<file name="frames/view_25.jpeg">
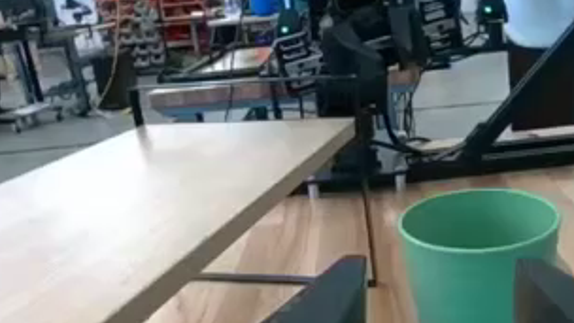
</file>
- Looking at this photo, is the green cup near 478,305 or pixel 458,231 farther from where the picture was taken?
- Pixel 458,231.
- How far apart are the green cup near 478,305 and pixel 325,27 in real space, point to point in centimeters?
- 36.4 cm.
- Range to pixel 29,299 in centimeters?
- 24.0 cm.
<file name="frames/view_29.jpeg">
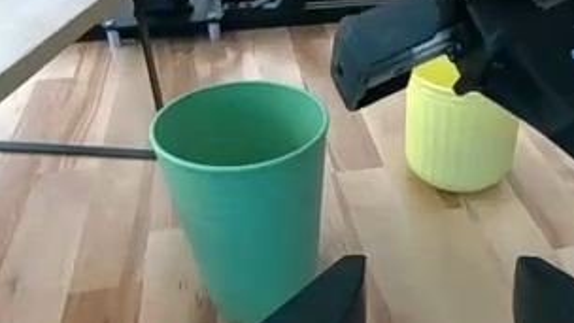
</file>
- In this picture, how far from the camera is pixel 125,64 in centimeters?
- 66.9 cm.
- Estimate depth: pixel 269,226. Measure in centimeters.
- 29.7 cm.
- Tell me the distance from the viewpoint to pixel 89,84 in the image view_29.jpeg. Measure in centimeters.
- 63.5 cm.
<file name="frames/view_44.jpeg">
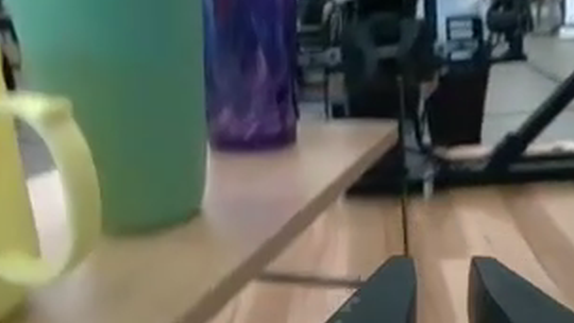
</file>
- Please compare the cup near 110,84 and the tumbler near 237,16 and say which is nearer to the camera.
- The cup.
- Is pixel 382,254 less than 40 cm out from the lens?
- Nope.
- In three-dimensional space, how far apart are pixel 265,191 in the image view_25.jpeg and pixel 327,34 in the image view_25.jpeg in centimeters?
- 28.5 cm.
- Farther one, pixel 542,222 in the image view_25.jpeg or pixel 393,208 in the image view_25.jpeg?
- Pixel 393,208 in the image view_25.jpeg.
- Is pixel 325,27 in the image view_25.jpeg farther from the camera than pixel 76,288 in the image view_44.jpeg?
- Yep.
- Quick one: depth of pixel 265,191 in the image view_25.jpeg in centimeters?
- 33.4 cm.
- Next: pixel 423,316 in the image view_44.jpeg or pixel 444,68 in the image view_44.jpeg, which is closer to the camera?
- Pixel 423,316 in the image view_44.jpeg.
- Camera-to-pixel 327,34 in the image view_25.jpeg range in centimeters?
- 58.0 cm.
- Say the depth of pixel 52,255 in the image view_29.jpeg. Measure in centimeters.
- 42.2 cm.
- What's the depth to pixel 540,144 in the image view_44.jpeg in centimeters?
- 78.2 cm.
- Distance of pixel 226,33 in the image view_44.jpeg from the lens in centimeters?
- 39.6 cm.
